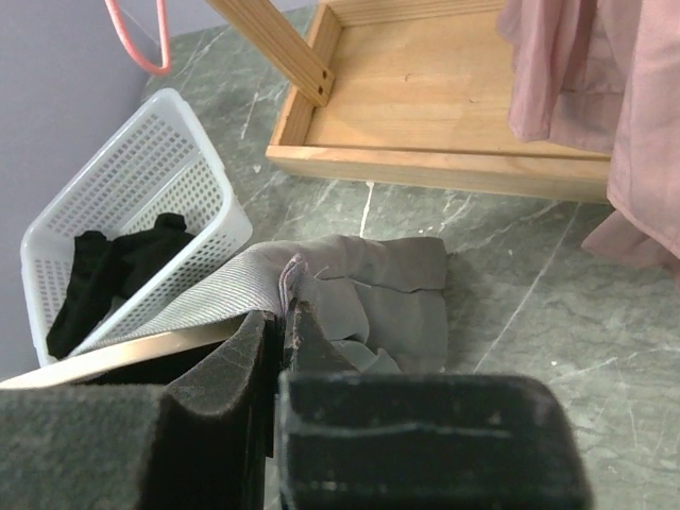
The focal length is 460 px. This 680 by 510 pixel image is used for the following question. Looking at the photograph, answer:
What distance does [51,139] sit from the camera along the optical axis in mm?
712

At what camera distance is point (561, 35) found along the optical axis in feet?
0.74

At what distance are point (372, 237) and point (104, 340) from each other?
0.34 metres

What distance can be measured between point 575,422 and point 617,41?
0.998 feet

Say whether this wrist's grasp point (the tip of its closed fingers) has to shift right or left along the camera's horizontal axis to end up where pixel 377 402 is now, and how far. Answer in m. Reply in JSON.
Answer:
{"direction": "right", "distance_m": 0.020}

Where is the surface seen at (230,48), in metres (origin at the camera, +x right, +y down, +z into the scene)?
(-0.182, -0.341, 0.745)

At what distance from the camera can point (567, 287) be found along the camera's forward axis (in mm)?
427

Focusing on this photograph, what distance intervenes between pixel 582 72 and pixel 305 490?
292 mm

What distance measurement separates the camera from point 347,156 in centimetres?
51.2

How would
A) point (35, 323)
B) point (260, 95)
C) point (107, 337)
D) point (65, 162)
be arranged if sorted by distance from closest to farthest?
1. point (107, 337)
2. point (35, 323)
3. point (260, 95)
4. point (65, 162)

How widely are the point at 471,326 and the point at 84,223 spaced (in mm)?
589

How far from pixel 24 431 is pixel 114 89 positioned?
3.007 feet

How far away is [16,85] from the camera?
0.66m

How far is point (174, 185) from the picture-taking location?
69.5 cm

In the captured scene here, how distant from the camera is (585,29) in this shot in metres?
0.23

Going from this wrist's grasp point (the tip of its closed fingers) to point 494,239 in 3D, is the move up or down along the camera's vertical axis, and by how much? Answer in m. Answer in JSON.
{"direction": "up", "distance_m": 0.033}

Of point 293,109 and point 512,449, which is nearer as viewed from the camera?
point 512,449

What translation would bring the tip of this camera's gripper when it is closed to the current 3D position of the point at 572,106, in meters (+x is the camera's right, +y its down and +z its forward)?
(0.167, -0.114, 0.160)

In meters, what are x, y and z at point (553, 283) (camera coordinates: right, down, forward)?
(0.193, 0.026, 0.433)

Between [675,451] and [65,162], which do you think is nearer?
[675,451]

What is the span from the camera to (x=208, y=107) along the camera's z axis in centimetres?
72.2

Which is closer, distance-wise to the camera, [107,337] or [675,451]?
[675,451]

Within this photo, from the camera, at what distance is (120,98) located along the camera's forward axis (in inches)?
32.01

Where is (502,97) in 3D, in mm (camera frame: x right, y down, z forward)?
(172, -168, 503)

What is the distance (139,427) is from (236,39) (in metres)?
0.82

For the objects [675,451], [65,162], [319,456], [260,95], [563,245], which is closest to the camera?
[319,456]

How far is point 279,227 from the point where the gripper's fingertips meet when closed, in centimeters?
44.7
